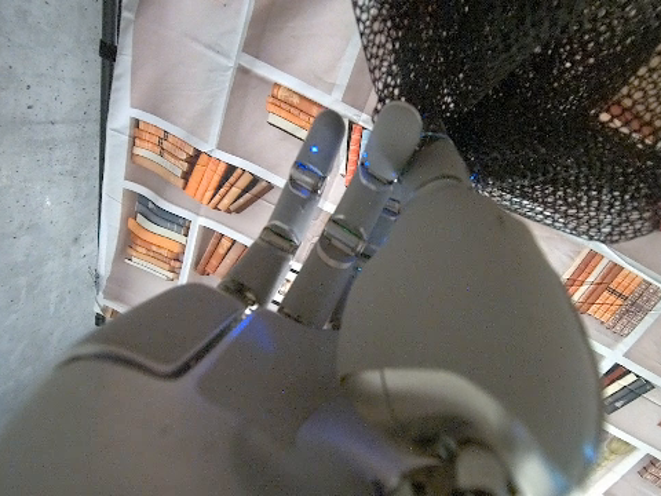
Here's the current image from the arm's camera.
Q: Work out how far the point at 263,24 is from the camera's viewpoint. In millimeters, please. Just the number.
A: 512
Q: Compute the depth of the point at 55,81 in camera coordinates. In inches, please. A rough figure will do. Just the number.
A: 26
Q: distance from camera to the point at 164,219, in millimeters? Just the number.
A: 685
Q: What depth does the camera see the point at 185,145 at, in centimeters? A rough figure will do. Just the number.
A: 61
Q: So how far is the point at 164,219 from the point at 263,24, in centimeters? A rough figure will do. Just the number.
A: 41
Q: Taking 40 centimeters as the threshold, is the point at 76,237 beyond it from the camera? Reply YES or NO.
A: YES
